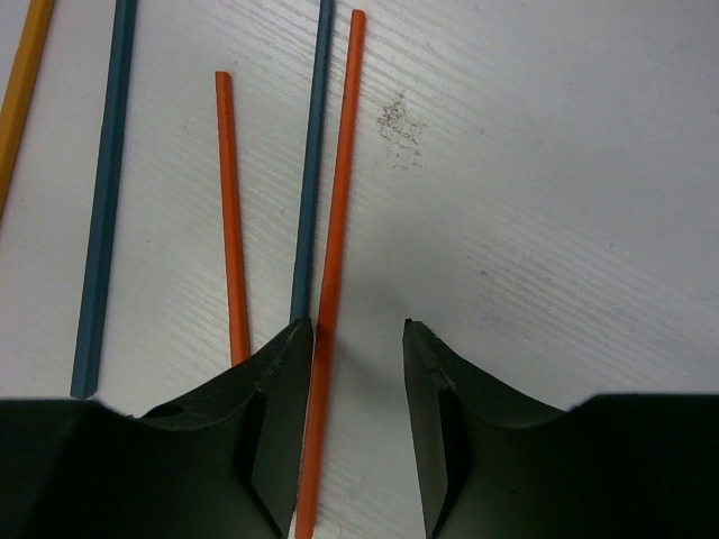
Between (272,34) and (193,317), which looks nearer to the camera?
(272,34)

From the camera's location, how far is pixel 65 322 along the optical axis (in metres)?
0.167

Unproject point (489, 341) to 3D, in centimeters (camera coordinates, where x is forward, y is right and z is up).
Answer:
(15.1, 4.6, -2.5)

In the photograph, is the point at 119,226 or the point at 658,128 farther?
the point at 119,226

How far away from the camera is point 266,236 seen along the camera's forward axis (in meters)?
0.153

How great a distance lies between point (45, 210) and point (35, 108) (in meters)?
0.036

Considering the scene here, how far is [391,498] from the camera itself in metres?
0.166

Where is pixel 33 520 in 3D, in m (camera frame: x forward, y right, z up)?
(0.030, -0.022, -0.017)

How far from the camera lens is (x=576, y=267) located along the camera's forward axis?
14.4 centimetres

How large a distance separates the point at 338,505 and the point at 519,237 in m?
0.120

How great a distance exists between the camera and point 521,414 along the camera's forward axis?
70mm

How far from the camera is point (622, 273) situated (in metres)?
0.143

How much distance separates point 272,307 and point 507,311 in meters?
0.081

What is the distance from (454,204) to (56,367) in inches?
6.40

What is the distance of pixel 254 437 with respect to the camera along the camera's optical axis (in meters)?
0.073

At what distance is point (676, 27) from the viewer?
12.9cm

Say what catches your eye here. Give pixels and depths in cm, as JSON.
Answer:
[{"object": "long orange chopstick", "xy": [337, 202], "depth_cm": 14.6}, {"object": "teal chopstick", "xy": [312, 170], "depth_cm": 14.6}, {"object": "shorter orange chopstick", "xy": [228, 213], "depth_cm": 15.0}]

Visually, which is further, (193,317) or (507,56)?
(193,317)
